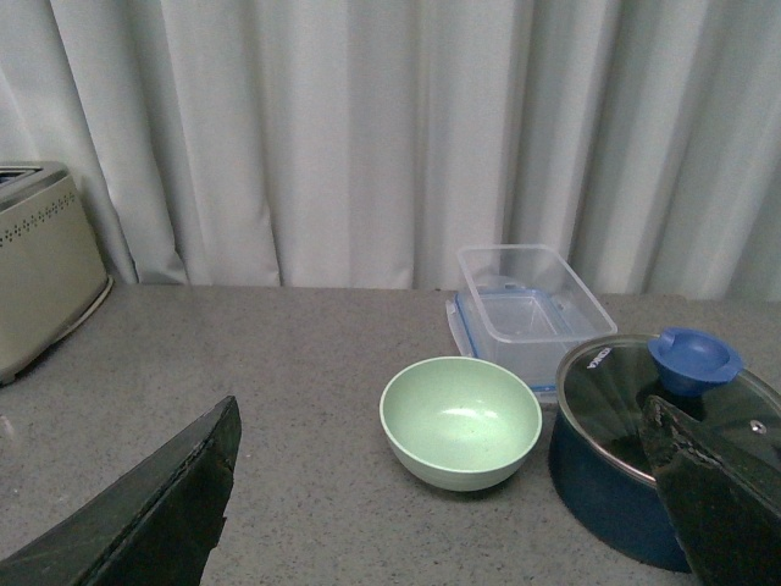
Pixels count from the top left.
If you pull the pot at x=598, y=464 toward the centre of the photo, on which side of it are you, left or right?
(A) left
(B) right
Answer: (A)
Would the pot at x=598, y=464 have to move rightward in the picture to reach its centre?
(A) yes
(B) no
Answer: (B)
